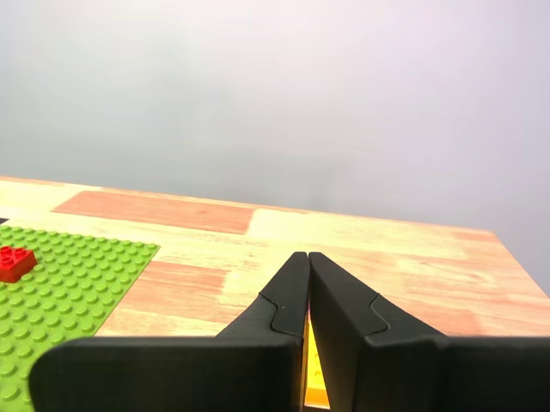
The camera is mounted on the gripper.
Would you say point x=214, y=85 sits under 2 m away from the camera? Yes
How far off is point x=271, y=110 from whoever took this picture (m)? 0.967 m
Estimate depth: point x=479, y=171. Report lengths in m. 0.965 m
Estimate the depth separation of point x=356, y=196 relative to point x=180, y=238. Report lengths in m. 0.615 m
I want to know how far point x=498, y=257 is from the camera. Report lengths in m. 0.450 m
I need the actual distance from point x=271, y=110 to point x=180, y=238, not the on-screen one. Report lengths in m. 0.620 m
